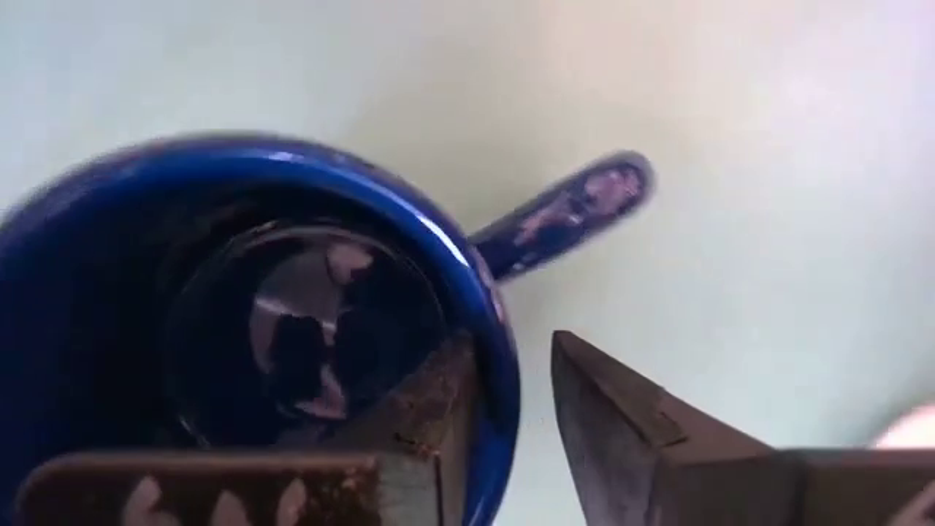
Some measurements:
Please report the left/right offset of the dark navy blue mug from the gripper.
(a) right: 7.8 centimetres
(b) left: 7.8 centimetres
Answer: b
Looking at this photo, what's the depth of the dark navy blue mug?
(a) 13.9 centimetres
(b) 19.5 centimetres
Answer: a
